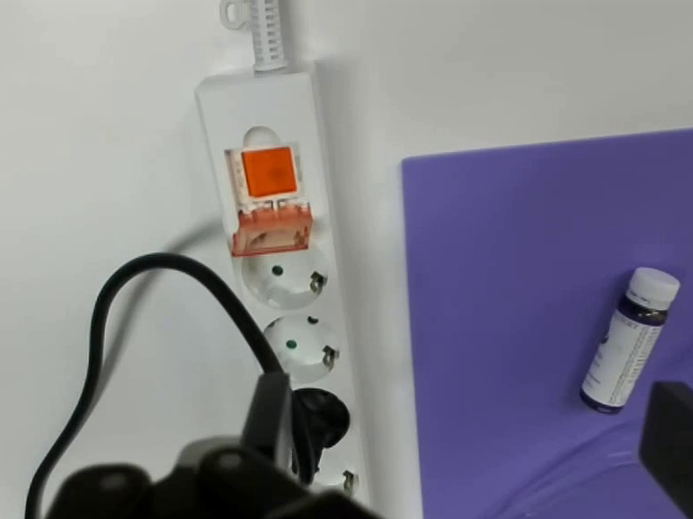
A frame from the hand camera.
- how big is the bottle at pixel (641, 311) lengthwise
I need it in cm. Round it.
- about 8 cm
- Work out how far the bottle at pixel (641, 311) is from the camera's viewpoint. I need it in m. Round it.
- about 0.34 m
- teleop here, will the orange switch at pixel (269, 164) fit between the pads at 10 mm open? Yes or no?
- no
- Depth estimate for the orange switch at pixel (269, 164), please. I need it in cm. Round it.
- about 29 cm
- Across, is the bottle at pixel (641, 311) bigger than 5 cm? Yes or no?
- no
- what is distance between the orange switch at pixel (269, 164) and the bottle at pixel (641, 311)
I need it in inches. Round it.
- about 8 in
